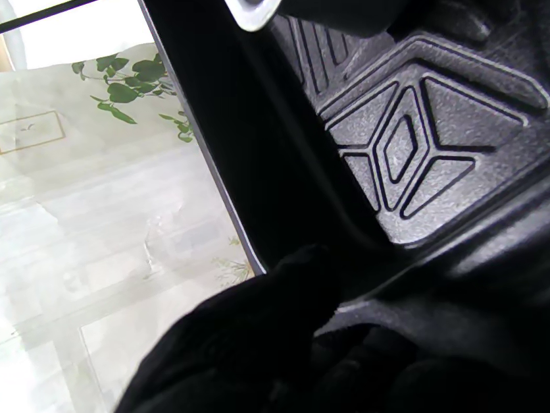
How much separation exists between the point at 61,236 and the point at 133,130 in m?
0.29

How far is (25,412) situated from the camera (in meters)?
0.59

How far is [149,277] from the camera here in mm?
713

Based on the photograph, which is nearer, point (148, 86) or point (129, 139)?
point (129, 139)

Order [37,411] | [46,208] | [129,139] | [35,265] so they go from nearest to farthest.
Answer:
[37,411] → [35,265] → [46,208] → [129,139]

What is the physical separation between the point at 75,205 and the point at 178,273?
259mm

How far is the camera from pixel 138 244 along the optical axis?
746 millimetres

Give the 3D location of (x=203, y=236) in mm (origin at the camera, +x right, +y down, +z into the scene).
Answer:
(-146, 63, 767)

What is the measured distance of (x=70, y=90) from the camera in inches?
36.80

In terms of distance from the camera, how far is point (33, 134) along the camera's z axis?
86.0cm

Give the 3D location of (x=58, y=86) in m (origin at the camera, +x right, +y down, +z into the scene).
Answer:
(-0.518, -0.287, 0.936)

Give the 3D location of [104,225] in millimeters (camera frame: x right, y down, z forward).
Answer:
(-339, 40, 759)

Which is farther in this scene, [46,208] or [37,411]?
[46,208]

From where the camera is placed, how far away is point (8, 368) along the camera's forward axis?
621 mm

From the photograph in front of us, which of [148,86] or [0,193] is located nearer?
[0,193]

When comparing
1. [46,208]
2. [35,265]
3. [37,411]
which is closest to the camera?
[37,411]

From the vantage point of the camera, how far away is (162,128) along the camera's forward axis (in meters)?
0.90

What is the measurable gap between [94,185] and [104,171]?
1.50 inches

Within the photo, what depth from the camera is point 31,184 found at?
795mm

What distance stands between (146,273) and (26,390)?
25.4 centimetres

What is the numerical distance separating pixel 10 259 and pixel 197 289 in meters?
0.34

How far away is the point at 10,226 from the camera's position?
0.74 metres

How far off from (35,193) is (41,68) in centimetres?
37.1
